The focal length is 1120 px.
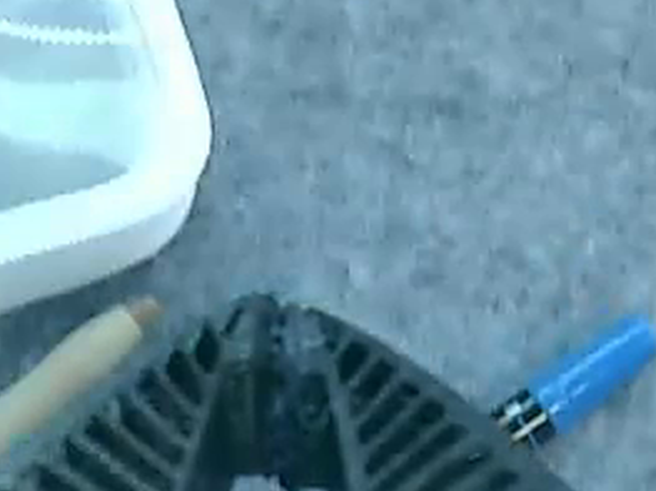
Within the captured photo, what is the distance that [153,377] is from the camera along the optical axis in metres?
0.114

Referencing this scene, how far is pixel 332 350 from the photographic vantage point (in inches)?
4.68

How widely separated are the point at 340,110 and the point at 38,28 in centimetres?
7.1

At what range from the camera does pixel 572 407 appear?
0.660 ft

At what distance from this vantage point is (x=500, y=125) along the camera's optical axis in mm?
226

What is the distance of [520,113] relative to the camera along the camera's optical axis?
0.744 ft

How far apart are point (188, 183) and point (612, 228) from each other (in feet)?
0.269

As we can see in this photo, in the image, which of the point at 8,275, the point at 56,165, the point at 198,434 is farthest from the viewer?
the point at 56,165

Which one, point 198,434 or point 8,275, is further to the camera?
point 8,275

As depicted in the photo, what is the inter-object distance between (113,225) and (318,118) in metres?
0.049

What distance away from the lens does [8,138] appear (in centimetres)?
23.9

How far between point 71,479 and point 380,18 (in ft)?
0.520

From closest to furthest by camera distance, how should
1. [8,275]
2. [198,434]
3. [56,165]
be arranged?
[198,434] → [8,275] → [56,165]

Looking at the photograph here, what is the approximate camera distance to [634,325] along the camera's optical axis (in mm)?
204

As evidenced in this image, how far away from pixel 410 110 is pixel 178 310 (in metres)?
0.061

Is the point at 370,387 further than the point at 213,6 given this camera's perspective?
No

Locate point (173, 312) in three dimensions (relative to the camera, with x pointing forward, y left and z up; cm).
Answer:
(22.2, 3.0, -1.3)

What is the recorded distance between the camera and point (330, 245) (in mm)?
222

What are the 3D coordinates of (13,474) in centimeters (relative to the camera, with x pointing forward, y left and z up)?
(10.0, 2.7, -1.9)

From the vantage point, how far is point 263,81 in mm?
236

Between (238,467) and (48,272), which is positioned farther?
(48,272)

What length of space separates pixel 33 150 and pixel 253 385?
0.134m

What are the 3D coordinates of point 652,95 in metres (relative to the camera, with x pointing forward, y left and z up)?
(0.225, -0.066, 0.030)
